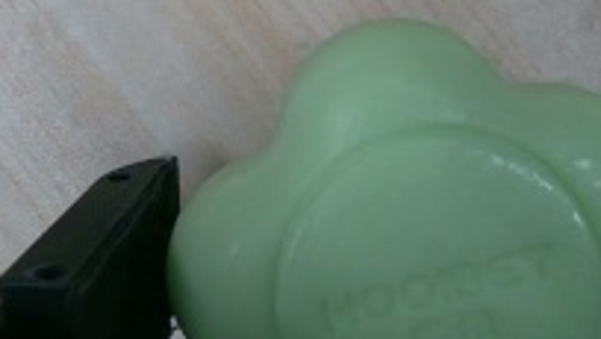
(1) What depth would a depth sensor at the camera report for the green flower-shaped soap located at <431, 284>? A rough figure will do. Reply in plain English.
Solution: I'd say 6 cm.
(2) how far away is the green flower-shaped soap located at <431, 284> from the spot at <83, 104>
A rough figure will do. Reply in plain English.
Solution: 7 cm
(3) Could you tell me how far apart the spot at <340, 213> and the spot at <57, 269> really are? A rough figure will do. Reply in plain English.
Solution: It comes to 3 cm.
